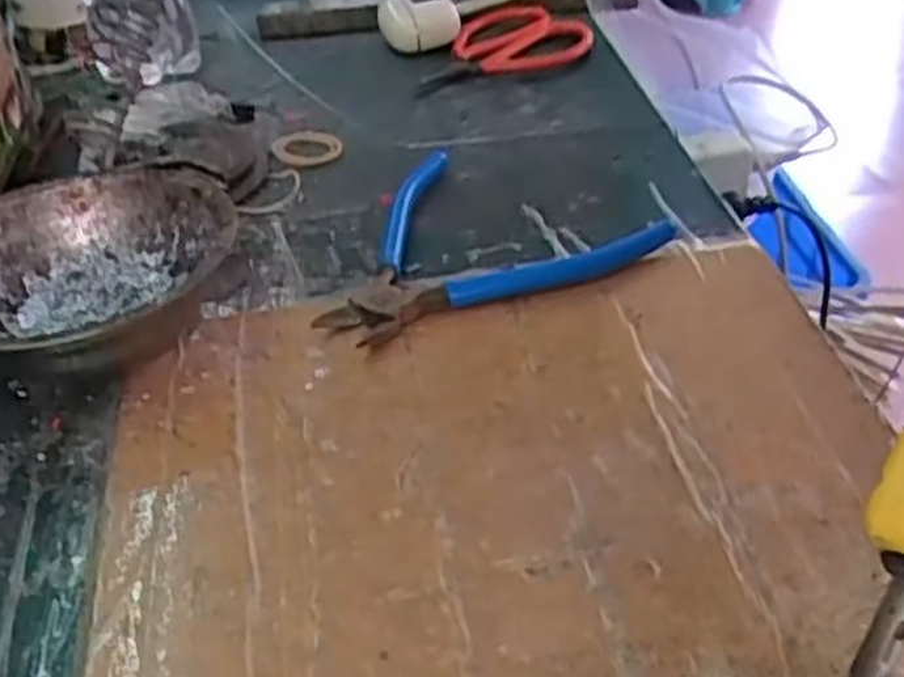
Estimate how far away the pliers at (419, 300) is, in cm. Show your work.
Edges: (315, 328), (663, 220)
Physical size across the view: about 15.9 cm
Size in the image = sqrt((663 - 315)^2 + (328 - 220)^2) = 364 px
Focal length: about 1000 px
Distance from the camera = focal length * physical size / size in the image = 1000 * 15.9 / 364 = 43.7 cm
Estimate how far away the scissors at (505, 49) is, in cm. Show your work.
Edges: (419, 85), (591, 50)
Physical size across the view: about 10.2 cm
Size in the image = sqrt((591 - 419)^2 + (85 - 50)^2) = 176 px
Distance from the camera = focal length * physical size / size in the image = 1000 * 10.2 / 176 = 58.0 cm
